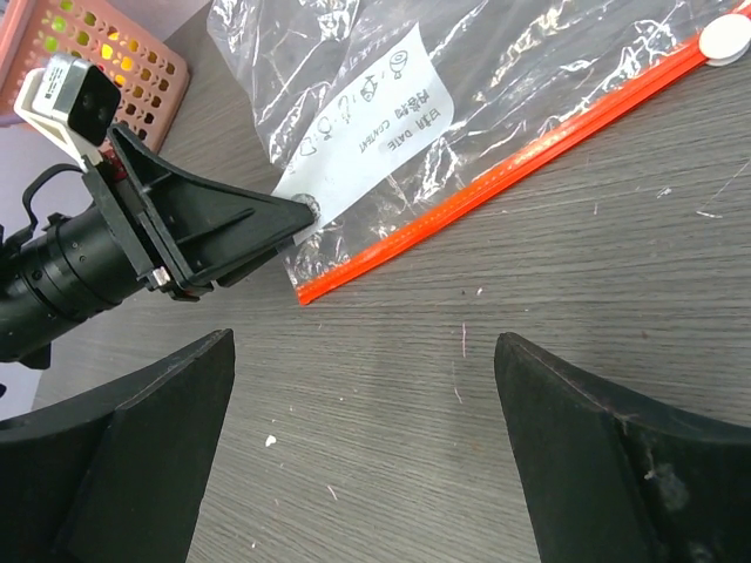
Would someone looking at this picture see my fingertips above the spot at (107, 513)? Yep
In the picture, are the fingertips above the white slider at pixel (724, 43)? Nope
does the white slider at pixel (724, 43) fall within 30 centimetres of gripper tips Yep
